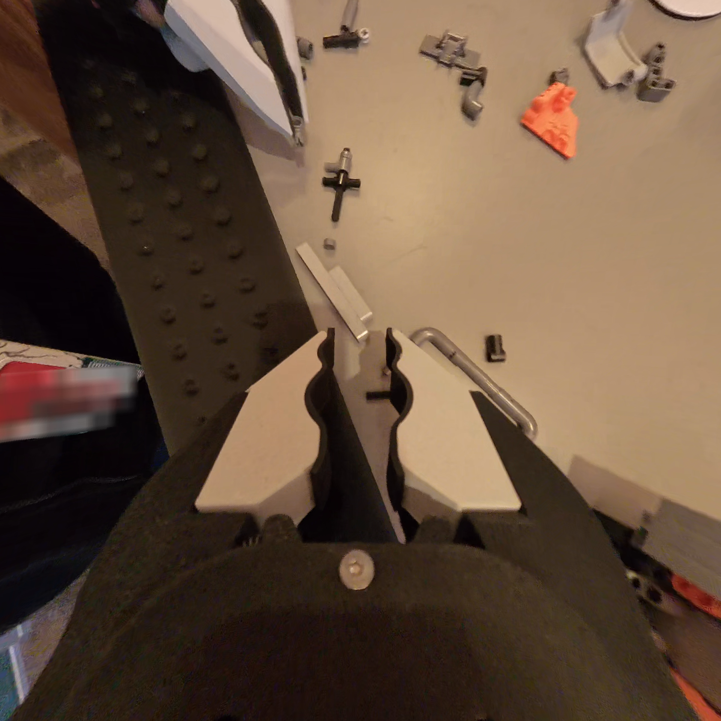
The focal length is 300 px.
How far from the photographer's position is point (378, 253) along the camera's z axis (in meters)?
0.187

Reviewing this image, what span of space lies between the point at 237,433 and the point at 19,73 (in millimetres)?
914

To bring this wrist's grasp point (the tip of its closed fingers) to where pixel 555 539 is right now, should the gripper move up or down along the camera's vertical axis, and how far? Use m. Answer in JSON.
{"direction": "down", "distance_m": 0.049}

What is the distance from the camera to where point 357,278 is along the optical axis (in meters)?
0.186

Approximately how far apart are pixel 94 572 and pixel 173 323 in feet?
0.465

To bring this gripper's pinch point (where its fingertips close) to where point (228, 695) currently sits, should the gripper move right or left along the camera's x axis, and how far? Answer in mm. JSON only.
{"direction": "left", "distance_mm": 17}

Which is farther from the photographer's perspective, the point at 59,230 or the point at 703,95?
the point at 59,230

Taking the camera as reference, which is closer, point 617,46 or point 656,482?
point 656,482

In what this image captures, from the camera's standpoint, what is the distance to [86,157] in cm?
18.0

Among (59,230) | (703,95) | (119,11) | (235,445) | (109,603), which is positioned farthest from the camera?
(59,230)

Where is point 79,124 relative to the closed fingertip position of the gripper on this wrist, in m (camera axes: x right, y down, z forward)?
(-0.170, -0.127, 0.030)

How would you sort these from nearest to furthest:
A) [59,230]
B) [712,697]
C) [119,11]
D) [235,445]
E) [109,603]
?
[109,603]
[235,445]
[712,697]
[119,11]
[59,230]

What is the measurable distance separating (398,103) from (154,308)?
0.198 metres

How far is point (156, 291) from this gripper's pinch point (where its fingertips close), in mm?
119

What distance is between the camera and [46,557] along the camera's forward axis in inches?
7.63

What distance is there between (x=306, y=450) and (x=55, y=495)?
22.1cm

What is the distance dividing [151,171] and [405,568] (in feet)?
0.764

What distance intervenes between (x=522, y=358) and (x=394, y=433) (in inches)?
5.13

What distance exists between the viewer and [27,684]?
1.144 m

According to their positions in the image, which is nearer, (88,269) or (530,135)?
(530,135)

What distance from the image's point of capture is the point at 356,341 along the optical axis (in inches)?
7.18

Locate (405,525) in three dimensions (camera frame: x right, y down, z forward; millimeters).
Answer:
(25, 92, 169)

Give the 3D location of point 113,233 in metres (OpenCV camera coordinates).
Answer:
(-0.143, -0.073, 0.175)

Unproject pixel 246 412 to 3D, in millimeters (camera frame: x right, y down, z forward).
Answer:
(-32, 15, 85)

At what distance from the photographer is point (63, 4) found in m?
0.191

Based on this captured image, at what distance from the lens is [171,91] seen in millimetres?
183

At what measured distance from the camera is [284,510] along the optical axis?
0.218 ft
